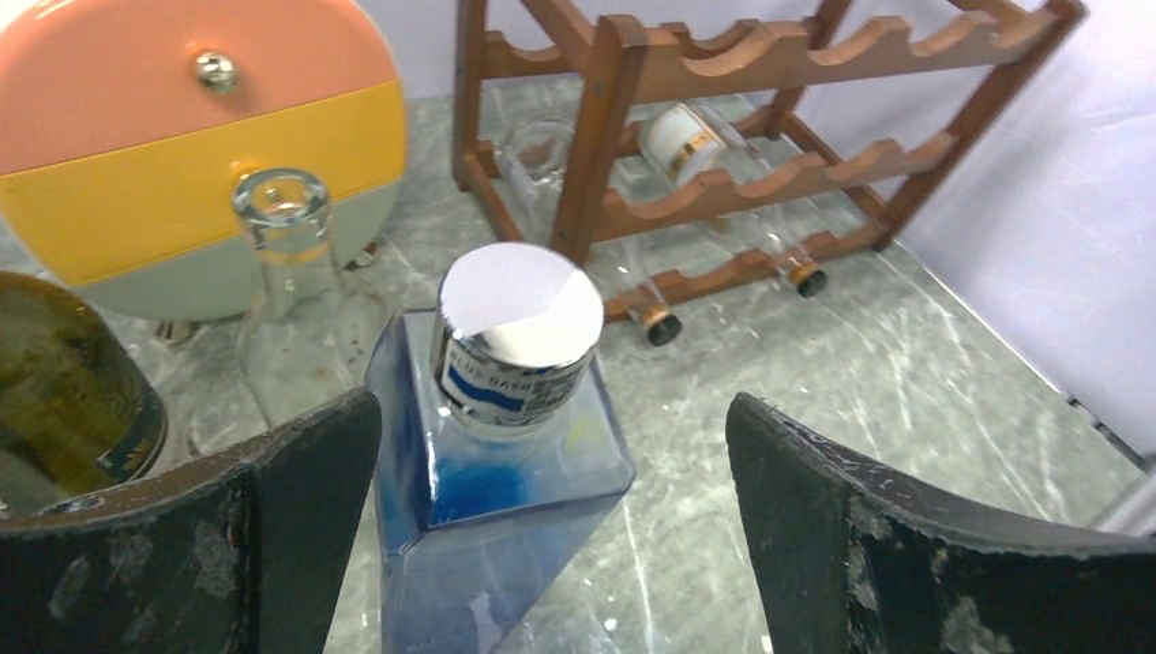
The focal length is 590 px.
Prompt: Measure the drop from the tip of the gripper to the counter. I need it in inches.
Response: 10.7 inches

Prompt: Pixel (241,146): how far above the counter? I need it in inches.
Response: 6.3 inches

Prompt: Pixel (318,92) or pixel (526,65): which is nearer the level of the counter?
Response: pixel (526,65)

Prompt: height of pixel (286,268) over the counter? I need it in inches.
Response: 9.1 inches

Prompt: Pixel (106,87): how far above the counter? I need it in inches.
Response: 8.1 inches

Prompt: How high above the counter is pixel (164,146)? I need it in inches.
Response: 6.7 inches

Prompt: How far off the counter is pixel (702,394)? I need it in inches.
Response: 0.0 inches

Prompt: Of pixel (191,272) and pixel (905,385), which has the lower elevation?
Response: pixel (905,385)

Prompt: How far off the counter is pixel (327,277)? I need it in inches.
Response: 8.7 inches

